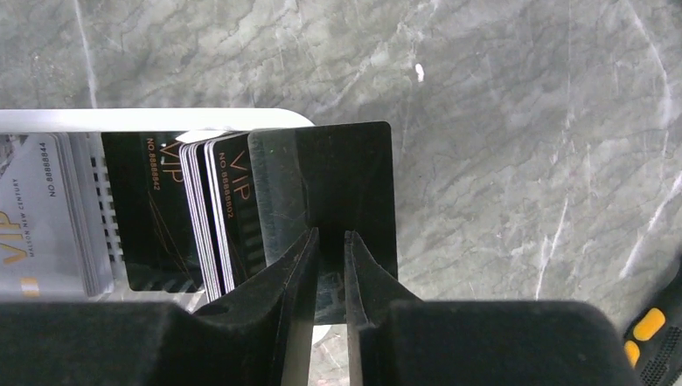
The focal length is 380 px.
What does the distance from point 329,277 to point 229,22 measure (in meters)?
0.122

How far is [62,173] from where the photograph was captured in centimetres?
17.0

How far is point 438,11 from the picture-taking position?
168mm

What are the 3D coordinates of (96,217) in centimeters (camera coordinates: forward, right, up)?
(18.1, -11.7, -1.2)

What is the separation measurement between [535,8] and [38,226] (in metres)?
0.250

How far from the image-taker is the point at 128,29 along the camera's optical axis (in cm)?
17.2

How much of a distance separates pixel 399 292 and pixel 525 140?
0.438ft

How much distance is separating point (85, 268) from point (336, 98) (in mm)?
148

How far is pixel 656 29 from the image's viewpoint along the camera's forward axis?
16.8 cm

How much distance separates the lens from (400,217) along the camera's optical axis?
0.196m

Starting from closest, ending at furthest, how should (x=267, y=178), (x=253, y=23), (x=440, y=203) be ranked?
(x=267, y=178), (x=253, y=23), (x=440, y=203)

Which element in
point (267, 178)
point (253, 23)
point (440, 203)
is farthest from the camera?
point (440, 203)

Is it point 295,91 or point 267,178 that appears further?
point 295,91

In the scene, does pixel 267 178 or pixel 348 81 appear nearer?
pixel 267 178

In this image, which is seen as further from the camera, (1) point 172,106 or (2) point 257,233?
(1) point 172,106

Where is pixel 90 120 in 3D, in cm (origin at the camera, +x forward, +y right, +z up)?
(17.1, -11.4, 3.3)

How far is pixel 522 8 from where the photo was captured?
0.548ft

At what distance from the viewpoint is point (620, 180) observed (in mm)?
188

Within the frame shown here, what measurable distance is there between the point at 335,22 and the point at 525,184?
0.122m

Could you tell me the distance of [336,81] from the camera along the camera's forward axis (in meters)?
0.177

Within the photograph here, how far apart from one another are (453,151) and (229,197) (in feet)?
0.357

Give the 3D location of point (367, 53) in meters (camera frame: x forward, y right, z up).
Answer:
(0.174, 0.012, 0.064)

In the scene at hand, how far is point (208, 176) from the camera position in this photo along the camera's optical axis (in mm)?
134
